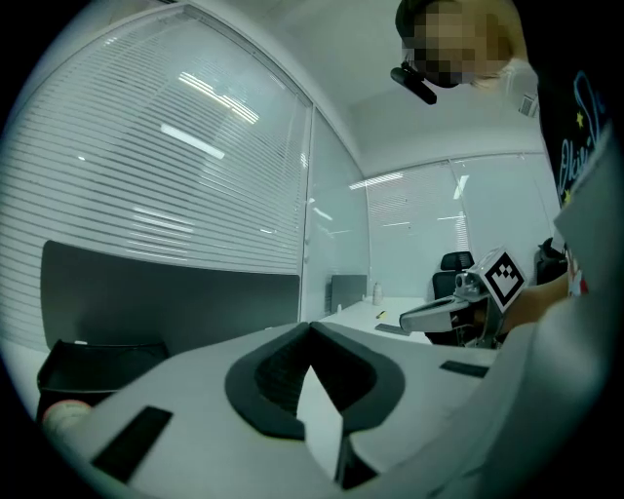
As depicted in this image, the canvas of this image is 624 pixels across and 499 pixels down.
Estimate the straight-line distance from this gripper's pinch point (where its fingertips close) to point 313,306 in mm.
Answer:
690

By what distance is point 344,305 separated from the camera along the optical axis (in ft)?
3.20

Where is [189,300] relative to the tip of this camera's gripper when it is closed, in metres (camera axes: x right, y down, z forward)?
(-0.300, 0.080, 0.175)

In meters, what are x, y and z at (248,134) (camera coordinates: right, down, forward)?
(-0.257, -0.462, 0.494)

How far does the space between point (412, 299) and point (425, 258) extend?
0.47 metres

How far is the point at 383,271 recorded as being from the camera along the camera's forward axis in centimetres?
159.2

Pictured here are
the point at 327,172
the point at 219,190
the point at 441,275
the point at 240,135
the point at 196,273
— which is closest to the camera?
the point at 196,273

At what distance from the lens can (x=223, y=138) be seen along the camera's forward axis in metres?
0.41

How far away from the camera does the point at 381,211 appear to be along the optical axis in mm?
1715

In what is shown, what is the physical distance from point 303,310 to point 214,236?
503mm

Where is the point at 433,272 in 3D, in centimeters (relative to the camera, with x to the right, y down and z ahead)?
(129.2, 28.3, 126.8)

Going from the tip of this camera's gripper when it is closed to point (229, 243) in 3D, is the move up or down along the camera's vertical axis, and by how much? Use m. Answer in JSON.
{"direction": "up", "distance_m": 0.061}

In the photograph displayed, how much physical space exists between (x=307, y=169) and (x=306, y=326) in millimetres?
866

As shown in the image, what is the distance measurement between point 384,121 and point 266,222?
253.6 cm

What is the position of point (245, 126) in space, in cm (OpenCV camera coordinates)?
(-27.1, -49.7, 48.1)

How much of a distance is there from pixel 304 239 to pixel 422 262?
1.40 m

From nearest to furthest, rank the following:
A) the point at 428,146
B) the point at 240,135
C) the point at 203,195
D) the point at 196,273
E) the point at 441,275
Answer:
the point at 196,273 < the point at 203,195 < the point at 240,135 < the point at 441,275 < the point at 428,146

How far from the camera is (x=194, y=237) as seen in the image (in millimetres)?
347

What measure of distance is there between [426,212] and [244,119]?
6.063 ft

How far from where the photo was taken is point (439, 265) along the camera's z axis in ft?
4.08

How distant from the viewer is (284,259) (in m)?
0.62

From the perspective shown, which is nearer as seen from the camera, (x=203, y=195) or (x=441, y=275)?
(x=203, y=195)

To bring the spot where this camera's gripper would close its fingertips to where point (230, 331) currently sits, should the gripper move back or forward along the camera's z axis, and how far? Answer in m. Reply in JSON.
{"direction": "forward", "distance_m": 0.249}

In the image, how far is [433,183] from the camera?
4.493 ft

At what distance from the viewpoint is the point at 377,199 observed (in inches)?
69.57

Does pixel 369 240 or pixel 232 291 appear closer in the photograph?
pixel 232 291
